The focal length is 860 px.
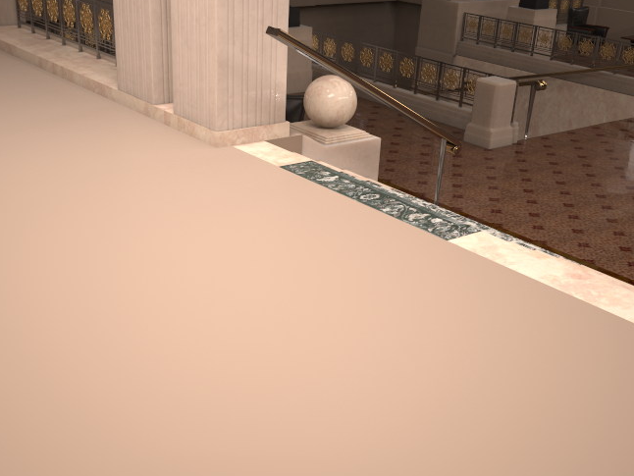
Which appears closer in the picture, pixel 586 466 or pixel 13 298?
pixel 586 466

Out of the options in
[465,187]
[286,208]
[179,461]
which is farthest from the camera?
[465,187]

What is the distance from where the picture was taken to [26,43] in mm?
10404

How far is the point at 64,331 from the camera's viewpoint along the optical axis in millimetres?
4129

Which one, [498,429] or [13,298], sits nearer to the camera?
[498,429]

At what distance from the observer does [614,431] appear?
3553 millimetres

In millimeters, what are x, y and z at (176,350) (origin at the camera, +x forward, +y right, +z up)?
(4002, -659, -527)

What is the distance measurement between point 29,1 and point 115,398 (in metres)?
8.58

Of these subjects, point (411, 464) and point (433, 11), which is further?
point (433, 11)

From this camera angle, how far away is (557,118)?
15.9 m

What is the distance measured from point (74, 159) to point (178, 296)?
102 inches

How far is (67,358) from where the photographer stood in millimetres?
3886

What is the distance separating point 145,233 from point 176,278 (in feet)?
2.33

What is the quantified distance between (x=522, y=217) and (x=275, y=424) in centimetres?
593

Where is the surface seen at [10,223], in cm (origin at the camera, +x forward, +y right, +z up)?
(540, -191, 9)

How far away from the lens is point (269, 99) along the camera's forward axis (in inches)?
291

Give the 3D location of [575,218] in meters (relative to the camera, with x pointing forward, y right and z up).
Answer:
(8.92, 2.64, 0.19)

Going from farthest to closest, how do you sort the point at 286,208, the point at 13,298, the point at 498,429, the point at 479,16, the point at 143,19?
1. the point at 479,16
2. the point at 143,19
3. the point at 286,208
4. the point at 13,298
5. the point at 498,429

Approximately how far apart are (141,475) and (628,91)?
13404 millimetres

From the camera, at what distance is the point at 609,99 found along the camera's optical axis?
15006mm

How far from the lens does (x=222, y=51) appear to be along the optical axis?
6957mm

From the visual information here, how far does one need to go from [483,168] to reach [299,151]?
3.42m

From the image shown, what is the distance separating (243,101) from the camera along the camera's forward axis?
23.7 feet
